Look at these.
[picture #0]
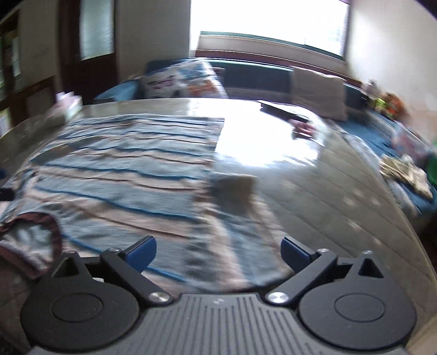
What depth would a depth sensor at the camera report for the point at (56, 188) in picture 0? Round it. Approximately 25 centimetres.
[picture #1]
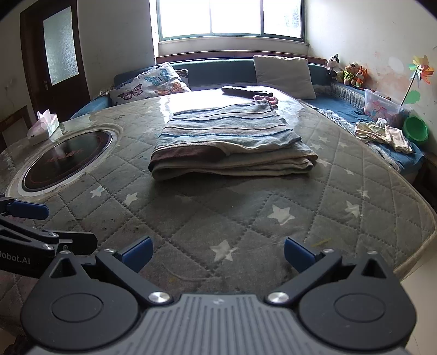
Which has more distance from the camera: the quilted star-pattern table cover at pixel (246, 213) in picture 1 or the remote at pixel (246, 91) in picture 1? I'd go with the remote.
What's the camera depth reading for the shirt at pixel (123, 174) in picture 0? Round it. The shirt at pixel (123, 174) in picture 0 sits about 28 centimetres away.
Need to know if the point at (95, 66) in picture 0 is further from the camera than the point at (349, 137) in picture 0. Yes.
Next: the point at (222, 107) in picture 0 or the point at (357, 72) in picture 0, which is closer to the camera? Should be the point at (222, 107) in picture 0.
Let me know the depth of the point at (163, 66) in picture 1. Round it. About 153 centimetres from the camera.
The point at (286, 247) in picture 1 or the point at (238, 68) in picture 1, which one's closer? Looks like the point at (286, 247) in picture 1.
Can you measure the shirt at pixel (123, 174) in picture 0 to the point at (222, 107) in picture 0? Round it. Roughly 38 centimetres.
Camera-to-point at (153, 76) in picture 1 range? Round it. It's about 149 centimetres away.
